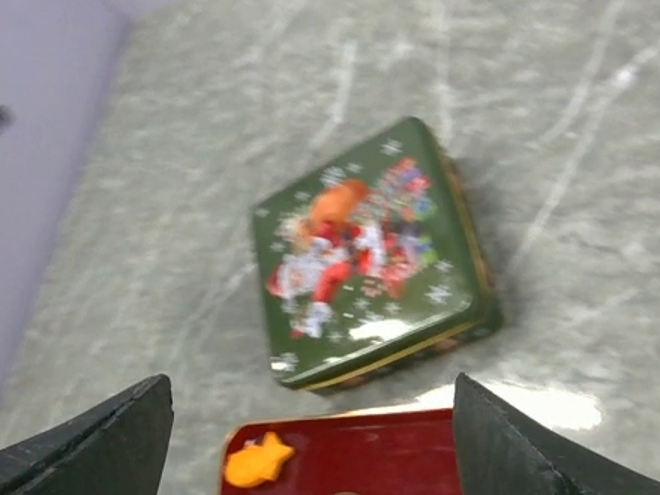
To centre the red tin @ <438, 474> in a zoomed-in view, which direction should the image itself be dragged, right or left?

left

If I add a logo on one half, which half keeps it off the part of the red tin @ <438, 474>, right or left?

left

